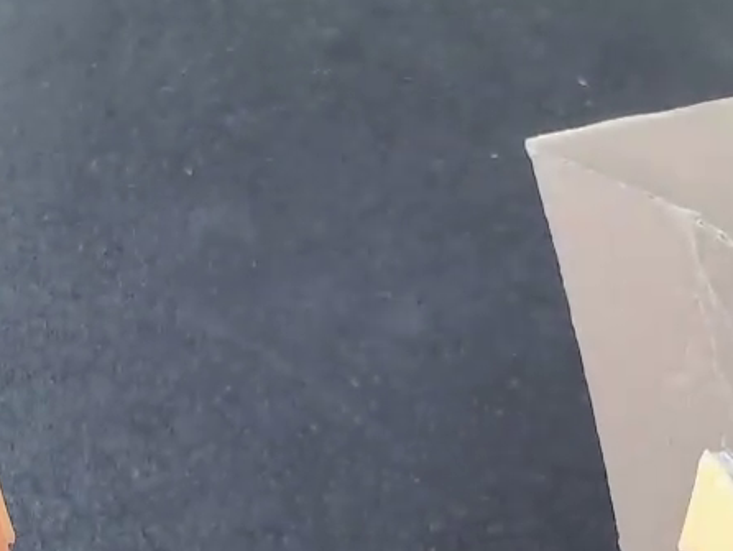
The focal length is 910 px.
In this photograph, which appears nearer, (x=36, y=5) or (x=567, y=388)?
(x=567, y=388)

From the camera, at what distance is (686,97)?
38.0 cm

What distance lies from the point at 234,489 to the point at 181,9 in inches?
8.82

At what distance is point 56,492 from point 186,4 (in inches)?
9.01

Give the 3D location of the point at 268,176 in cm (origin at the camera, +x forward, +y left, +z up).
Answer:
(34.4, 3.7, 3.8)

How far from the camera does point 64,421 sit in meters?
0.290

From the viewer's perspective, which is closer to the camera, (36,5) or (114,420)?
(114,420)

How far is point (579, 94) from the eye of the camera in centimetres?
37.6

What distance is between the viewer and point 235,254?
0.326 meters

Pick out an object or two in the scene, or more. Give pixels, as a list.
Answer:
- lid (707, 341)

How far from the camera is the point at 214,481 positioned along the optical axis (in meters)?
0.283

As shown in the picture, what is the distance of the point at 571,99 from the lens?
0.373 metres

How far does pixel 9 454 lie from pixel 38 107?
0.155 meters

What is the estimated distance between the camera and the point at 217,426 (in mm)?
292

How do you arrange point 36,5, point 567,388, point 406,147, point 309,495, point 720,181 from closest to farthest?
point 720,181, point 309,495, point 567,388, point 406,147, point 36,5

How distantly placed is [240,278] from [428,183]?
8.1 centimetres

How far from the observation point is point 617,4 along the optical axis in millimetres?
409

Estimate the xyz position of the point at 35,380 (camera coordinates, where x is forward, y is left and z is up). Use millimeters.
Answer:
(297, 115, -36)
